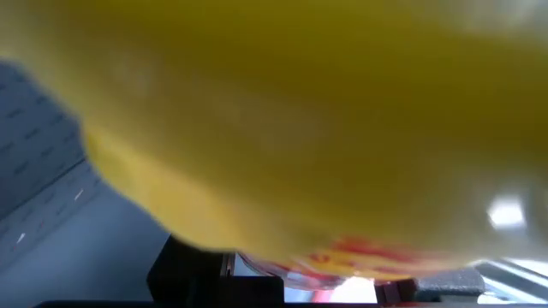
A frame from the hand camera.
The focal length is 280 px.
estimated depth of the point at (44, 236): 0.30 meters
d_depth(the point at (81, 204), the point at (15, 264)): 0.05 meters
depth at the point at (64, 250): 0.30 meters
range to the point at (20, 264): 0.28 meters
